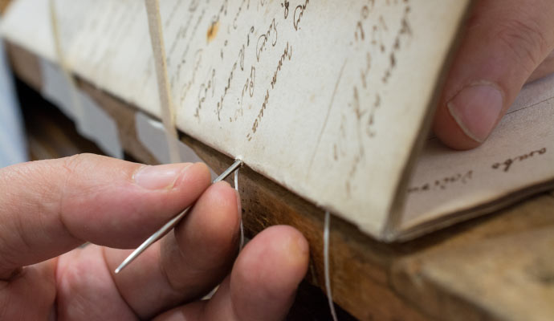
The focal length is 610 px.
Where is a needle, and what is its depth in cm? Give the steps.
Pixel: (172, 222)
Endpoints: (116, 272), (241, 161)
Span in the image = sqrt((241 - 116)**2 + (272 - 161)**2) = 167 px
Actual span ~ 4.3 cm
Depth = focal length * actual span / span in the image = 610 * 4.3 / 167 = 15.7 cm
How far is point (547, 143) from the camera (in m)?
0.157
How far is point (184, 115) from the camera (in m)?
0.184
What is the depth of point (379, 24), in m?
0.135
